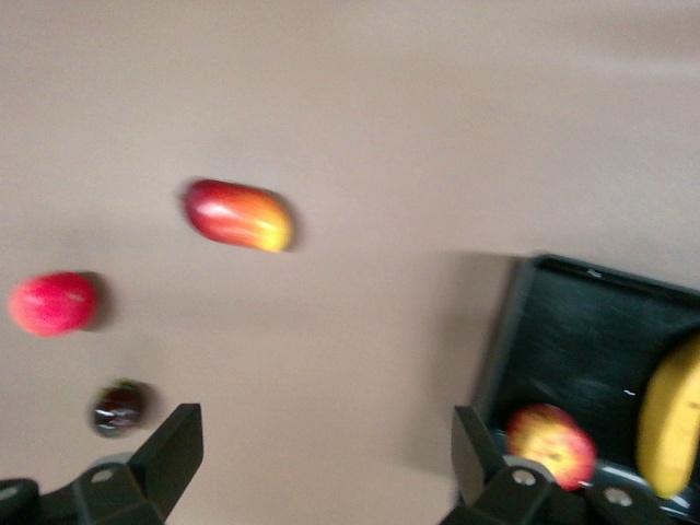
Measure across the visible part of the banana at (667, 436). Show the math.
Actual size ≈ 13.3 cm
Edges: (667, 356), (667, 498)
Size in the image = 498 − 356 = 142 px
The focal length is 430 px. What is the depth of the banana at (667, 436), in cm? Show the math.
Distance from the camera = focal length × actual size ÷ size in the image = 430 × 13.3 ÷ 142 = 40.3 cm
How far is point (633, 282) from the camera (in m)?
0.418
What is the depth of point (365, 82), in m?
0.442
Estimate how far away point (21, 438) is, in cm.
56.5
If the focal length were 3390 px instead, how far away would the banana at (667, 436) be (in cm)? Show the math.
Distance from the camera = focal length × actual size ÷ size in the image = 3390 × 13.3 ÷ 142 = 317.5 cm
